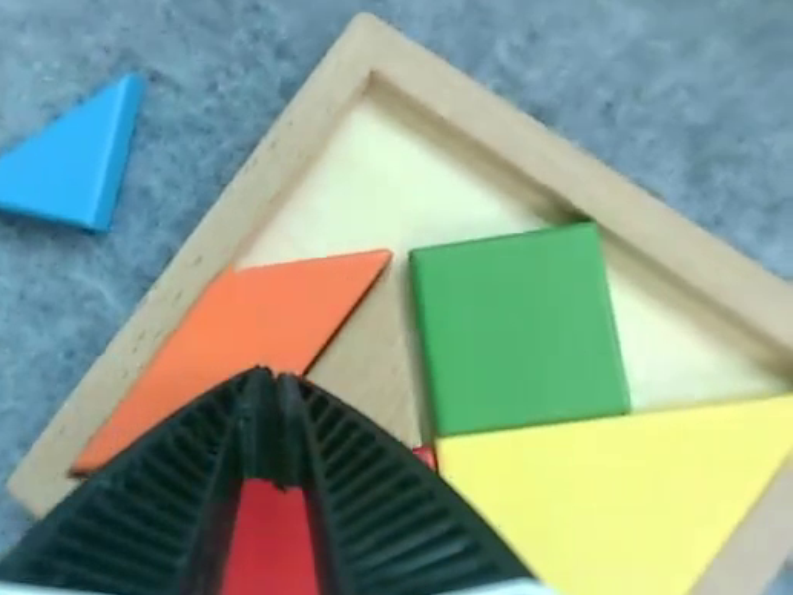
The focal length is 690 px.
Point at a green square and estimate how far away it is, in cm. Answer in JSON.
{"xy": [517, 327], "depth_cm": 12.6}
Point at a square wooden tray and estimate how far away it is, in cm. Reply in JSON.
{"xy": [272, 149], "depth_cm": 13.7}
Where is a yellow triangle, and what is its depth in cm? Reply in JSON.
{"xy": [611, 505], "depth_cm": 12.1}
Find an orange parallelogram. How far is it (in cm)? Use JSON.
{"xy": [249, 333], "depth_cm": 13.3}
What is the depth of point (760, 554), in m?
0.118
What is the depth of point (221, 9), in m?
0.150
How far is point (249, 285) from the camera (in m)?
0.134
